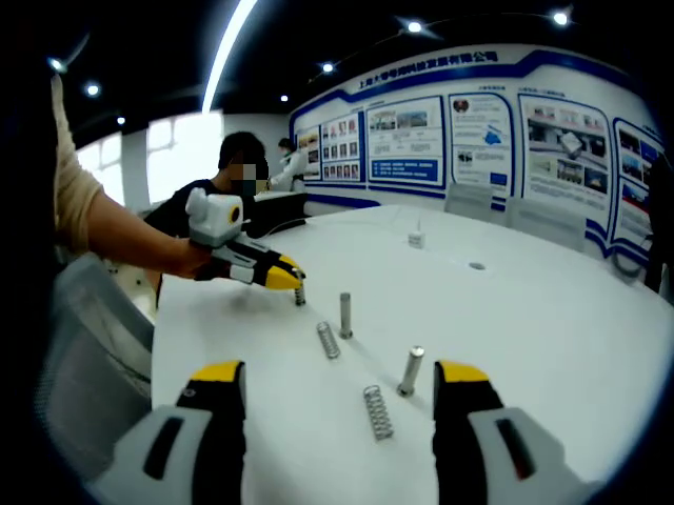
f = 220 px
camera to point (394, 176) distance pls
Tell me briefly.
Answer: From the viewpoint of this photo, point (394, 176) is 257 cm away.
How far is point (322, 123) from point (182, 139)? Tell me briefly.
Answer: Measured in 3D, the distance from point (322, 123) to point (182, 139) is 278 cm.
For point (384, 148) and point (322, 123), whose distance to the camera is larger? Tell me briefly.
Answer: Measured from the camera, the farther of point (384, 148) and point (322, 123) is point (322, 123).
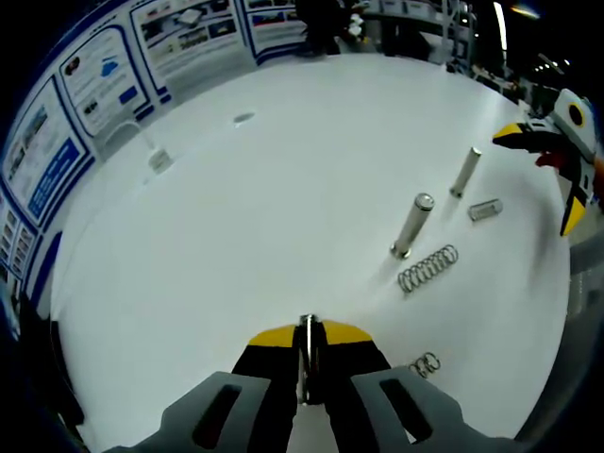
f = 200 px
camera to point (167, 258) distance pls
Tell me briefly.
Answer: From the viewpoint of this photo, point (167, 258) is 17 cm away.
How far is point (159, 186) from point (158, 277)? Tell me briefly.
Answer: Measured in 3D, the distance from point (159, 186) to point (158, 277) is 16 cm.
For point (207, 179) and point (328, 260), whose distance to the camera is larger? Tell me briefly.
Answer: Measured from the camera, the farther of point (207, 179) and point (328, 260) is point (207, 179).
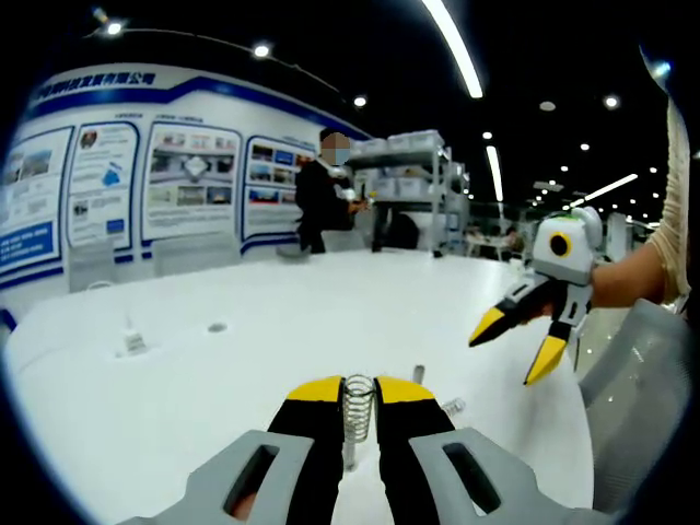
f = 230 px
camera to point (433, 292) distance pls
Tell me briefly.
Answer: From the viewpoint of this photo, point (433, 292) is 67 cm away.
How far is point (252, 352) from point (443, 186)? Tell me briefly.
Answer: Measured in 3D, the distance from point (252, 352) to point (443, 186) is 284 cm.
For point (252, 352) and point (288, 299), whose distance to the camera is larger? Tell me briefly.
Answer: Measured from the camera, the farther of point (252, 352) and point (288, 299) is point (288, 299).
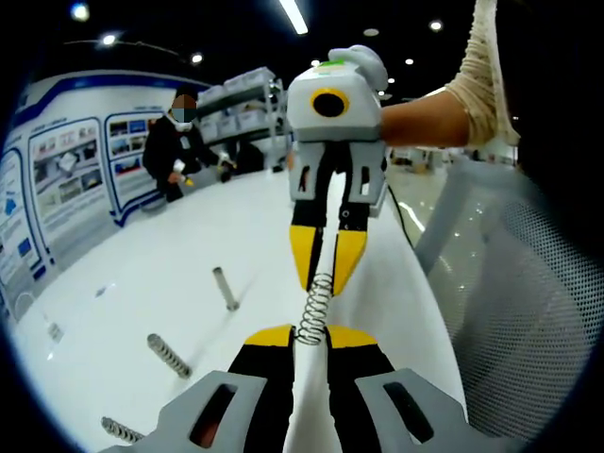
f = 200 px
camera to point (377, 254) distance pls
Tell me briefly.
Answer: From the viewpoint of this photo, point (377, 254) is 29 cm away.
How far is point (377, 254) from point (211, 362)? Tell me briefly.
Answer: Measured in 3D, the distance from point (377, 254) to point (211, 362) is 27 cm.
For point (315, 270) and point (286, 239), whose distance to the camera is larger? Tell me briefly.
Answer: Measured from the camera, the farther of point (315, 270) and point (286, 239) is point (286, 239).
